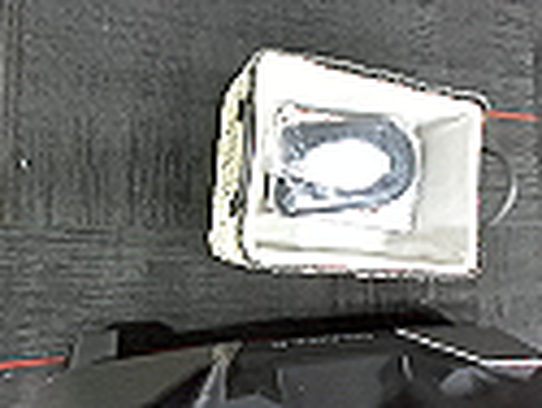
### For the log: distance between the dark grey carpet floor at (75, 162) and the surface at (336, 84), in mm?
They're about 406 millimetres apart.

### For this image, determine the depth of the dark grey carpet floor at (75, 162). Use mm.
I'd estimate 586 millimetres.

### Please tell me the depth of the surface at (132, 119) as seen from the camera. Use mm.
Approximately 617 millimetres.

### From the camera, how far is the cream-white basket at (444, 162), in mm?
666 millimetres, roughly.

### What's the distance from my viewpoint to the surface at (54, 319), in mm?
Close to 563 millimetres.

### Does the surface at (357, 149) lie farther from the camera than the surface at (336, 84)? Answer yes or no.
Yes

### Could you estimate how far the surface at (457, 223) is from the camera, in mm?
Maybe 625 millimetres.

